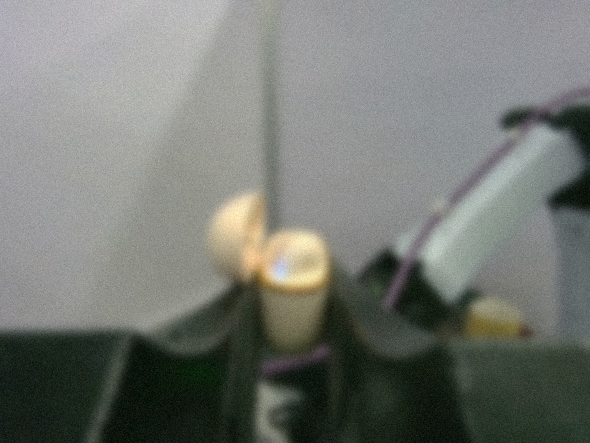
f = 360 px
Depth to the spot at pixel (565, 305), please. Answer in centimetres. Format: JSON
{"result_cm": 40}
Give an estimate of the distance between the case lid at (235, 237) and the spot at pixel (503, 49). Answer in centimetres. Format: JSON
{"result_cm": 78}
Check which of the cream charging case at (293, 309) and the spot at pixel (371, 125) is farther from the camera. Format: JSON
{"result": "spot at pixel (371, 125)"}
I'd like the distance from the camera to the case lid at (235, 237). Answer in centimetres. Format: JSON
{"result_cm": 10}
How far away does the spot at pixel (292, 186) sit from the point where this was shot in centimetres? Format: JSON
{"result_cm": 104}
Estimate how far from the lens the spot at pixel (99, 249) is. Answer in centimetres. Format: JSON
{"result_cm": 69}
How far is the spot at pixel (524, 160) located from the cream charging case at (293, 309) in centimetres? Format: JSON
{"result_cm": 30}
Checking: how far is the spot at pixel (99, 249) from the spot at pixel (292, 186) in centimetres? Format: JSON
{"result_cm": 53}
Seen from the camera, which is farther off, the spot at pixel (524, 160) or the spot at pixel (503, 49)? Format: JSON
{"result": "spot at pixel (503, 49)"}
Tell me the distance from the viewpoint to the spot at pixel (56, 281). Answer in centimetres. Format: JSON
{"result_cm": 64}
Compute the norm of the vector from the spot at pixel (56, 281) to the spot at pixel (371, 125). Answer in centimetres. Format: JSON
{"result_cm": 73}
